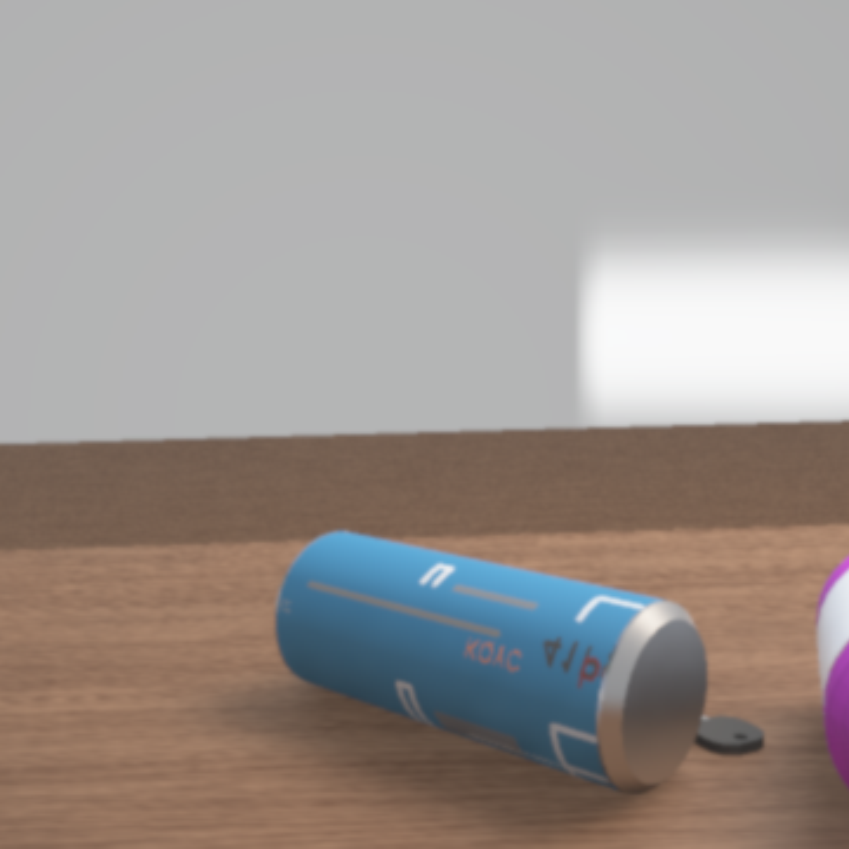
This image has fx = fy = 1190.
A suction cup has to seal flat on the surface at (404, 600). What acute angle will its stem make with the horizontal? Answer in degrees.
42°

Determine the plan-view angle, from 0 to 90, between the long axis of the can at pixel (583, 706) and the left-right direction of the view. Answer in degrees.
41°

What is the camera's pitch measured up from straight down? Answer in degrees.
81°

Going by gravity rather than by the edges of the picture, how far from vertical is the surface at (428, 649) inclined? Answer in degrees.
15°

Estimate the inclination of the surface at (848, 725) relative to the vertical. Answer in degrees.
5°

